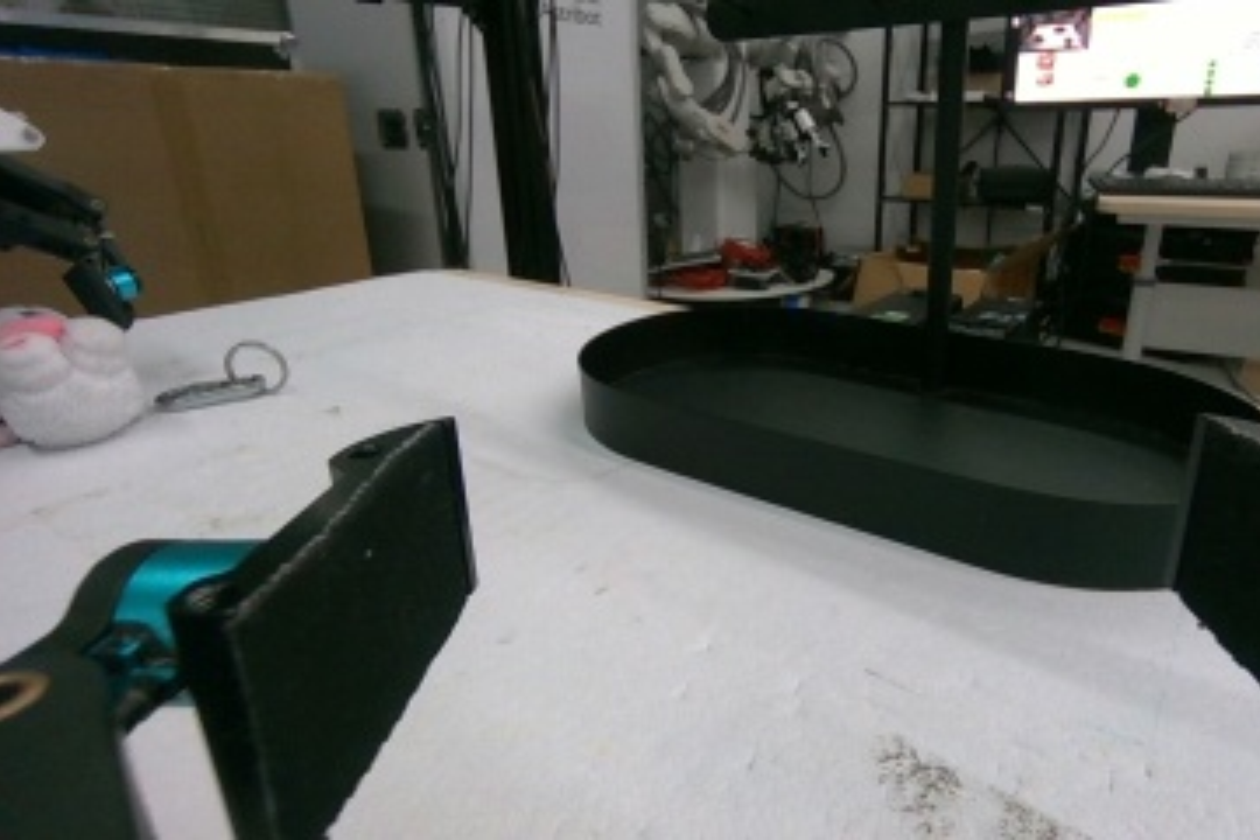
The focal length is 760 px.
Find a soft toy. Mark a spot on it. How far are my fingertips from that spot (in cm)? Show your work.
Where the fingertips would meet: at (799, 462), depth: about 11.2 cm
Soft toy: at (71, 397), depth: about 32.7 cm
Forward = object depth - fingertip depth = 32.7 - 11.2 = 21.5 cm
Right of the fingertips: about -29.8 cm
Down from the fingertips: about -1.6 cm
Distance = sqrt(forward^2 + right^2 + down^2) = sqrt(21.5^2 + (-29.8)^2 + (-1.6)^2) = 36.8 cm
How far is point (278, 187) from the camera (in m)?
1.78
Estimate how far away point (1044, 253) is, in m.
2.63
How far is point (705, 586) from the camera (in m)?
0.23
